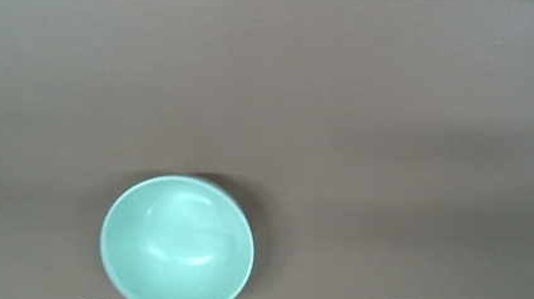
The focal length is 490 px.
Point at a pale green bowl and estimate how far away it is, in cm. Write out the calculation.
Position in the image: (176, 243)
Edges: (100, 247), (253, 247)
Span in the image = 253 − 100 = 153 px
True span ≈ 13.7 cm
Distance from the camera = focal length × true span ÷ span in the image = 490 × 13.7 ÷ 153 = 43.9 cm
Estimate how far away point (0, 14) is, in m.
0.43
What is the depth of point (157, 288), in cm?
46.0
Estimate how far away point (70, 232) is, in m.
0.48
